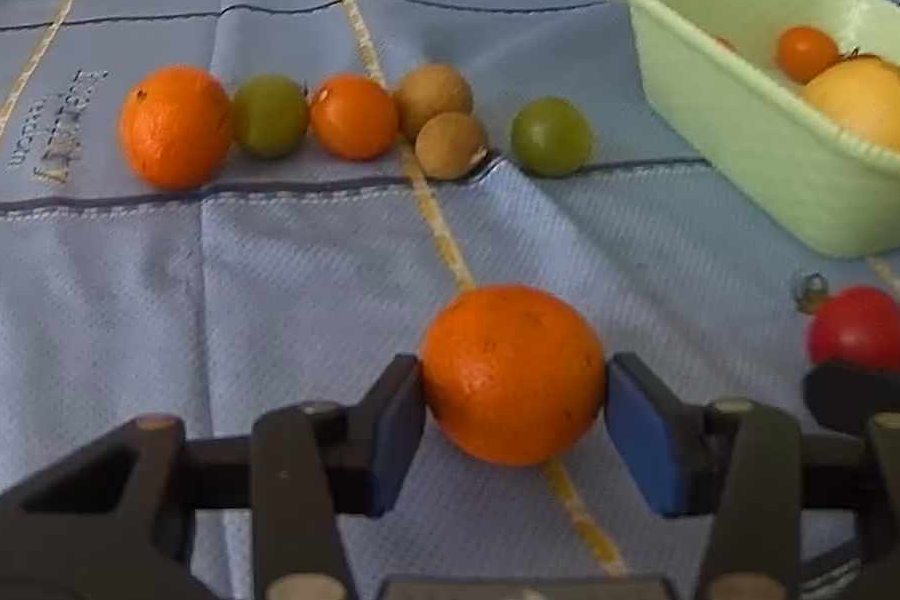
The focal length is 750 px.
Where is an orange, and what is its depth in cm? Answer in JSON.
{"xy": [512, 373], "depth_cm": 13.8}
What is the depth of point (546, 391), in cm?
13.8
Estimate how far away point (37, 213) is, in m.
0.20
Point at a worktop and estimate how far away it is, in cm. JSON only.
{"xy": [6, 311], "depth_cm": 16.7}
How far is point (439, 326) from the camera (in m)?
0.15
